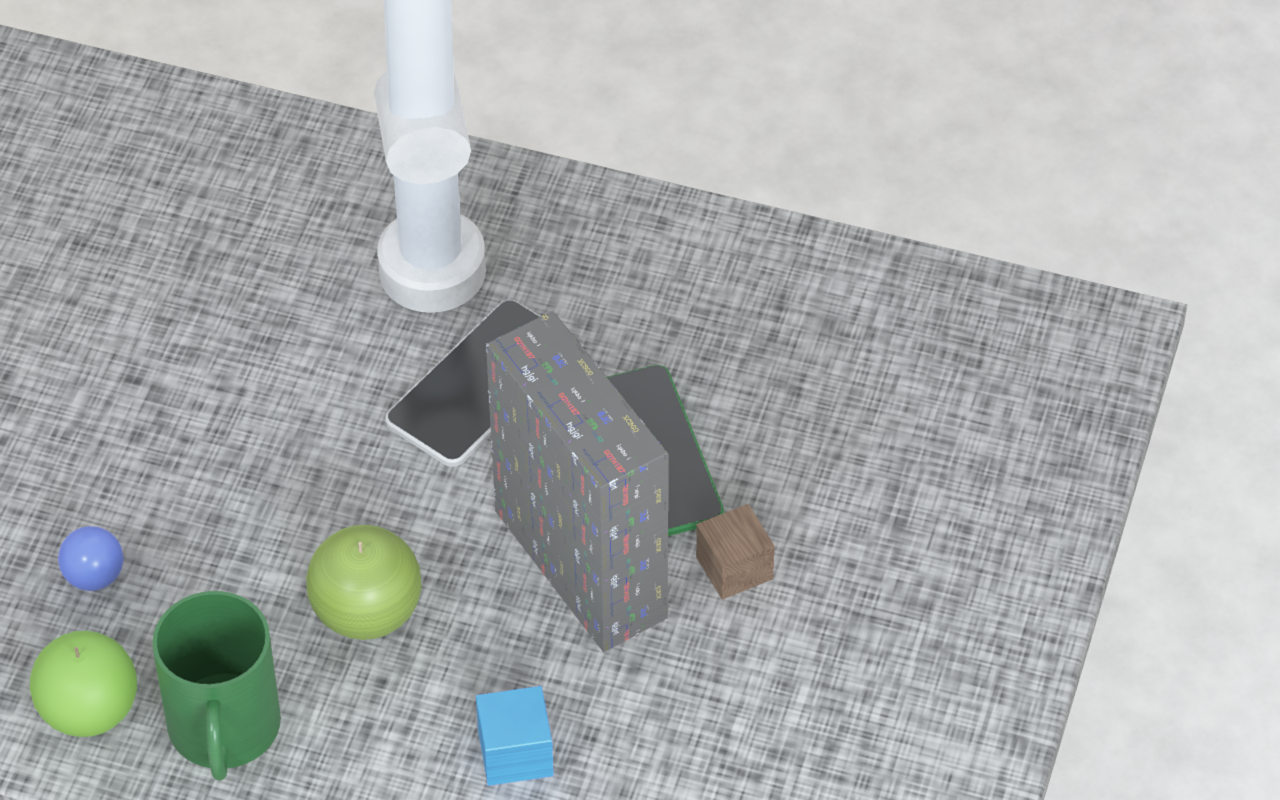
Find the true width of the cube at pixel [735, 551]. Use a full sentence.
Side to side, the width of the cube at pixel [735, 551] is about 0.05 meters.
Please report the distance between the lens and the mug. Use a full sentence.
The estimated depth of the mug from the camera is 2.91 meters.
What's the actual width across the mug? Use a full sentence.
For the mug, the width is 0.08 meters.
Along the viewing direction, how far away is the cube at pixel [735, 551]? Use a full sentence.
The picture puts the cube at pixel [735, 551] at a depth of 2.93 meters.
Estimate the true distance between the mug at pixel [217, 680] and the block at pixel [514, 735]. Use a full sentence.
The block at pixel [514, 735] lies at a distance from the mug at pixel [217, 680] of about 0.23 meters.
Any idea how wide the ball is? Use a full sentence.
The estimated width of the ball is 0.05 meters.
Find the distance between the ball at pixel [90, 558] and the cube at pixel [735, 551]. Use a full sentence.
The cube at pixel [735, 551] lies at a distance from the ball at pixel [90, 558] of about 0.47 meters.
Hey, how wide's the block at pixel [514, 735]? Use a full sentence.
The width across the block at pixel [514, 735] works out to 0.05 meters.
